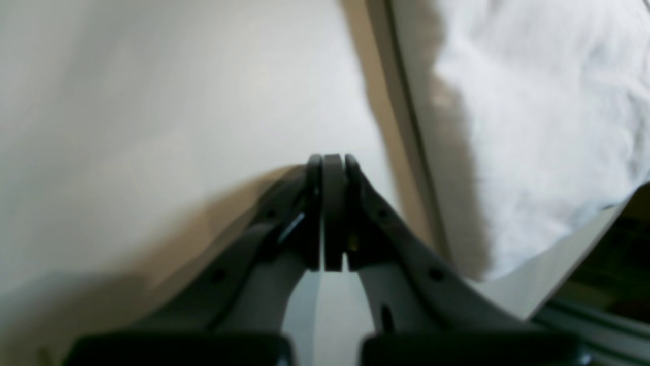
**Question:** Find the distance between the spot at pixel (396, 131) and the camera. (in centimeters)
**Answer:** About 13.4 centimeters.

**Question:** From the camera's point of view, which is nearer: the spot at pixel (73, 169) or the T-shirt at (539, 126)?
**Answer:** The nearer one is the spot at pixel (73, 169).

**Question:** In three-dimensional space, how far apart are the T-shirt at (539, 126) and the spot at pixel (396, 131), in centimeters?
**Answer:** They're about 11.3 centimeters apart.

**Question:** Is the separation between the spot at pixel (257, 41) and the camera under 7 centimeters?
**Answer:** Nope.

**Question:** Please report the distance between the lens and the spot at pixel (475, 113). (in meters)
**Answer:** About 0.143 meters.

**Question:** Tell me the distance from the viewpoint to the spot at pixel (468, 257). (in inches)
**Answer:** I'd say 6.3 inches.

